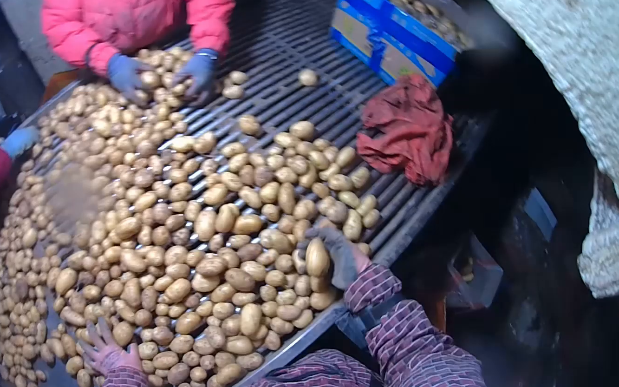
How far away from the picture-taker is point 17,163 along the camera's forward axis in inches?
18.82

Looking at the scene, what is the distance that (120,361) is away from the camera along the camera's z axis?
0.395 m

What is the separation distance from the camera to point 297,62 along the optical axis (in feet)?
2.807

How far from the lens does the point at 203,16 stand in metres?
0.600

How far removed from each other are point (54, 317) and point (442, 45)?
121.9cm

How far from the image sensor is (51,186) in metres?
0.542

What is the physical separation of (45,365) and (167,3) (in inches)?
41.49

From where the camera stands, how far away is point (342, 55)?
90.6 centimetres

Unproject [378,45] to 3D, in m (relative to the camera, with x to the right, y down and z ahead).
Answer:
(0.227, -0.450, 0.782)

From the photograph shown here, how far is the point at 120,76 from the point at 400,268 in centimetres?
124.4

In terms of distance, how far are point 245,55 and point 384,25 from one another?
1.448 ft

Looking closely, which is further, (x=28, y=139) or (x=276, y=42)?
(x=276, y=42)

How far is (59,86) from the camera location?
897 mm

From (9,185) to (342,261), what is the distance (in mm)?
900

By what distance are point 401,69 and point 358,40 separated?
6.78 inches

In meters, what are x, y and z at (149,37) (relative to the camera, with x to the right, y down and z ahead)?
(-0.467, -0.475, 0.667)

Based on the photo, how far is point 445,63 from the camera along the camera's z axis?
65.1cm

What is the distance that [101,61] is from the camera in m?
0.532

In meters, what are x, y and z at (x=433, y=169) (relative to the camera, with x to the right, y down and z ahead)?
(0.326, -0.061, 0.696)

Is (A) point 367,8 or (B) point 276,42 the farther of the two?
(B) point 276,42
